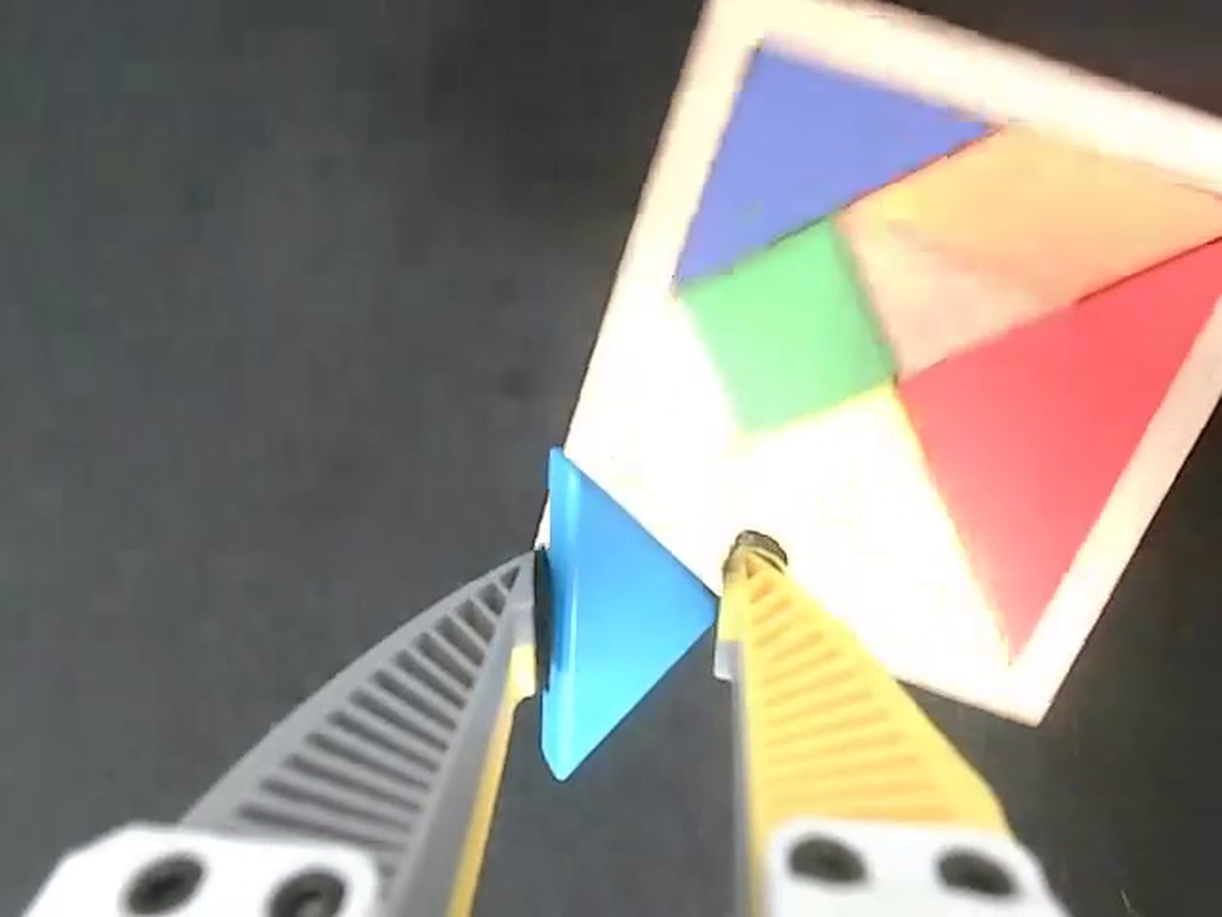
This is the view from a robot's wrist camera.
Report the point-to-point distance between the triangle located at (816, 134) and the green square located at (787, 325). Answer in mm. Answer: approximately 36 millimetres
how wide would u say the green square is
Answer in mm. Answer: approximately 32 millimetres
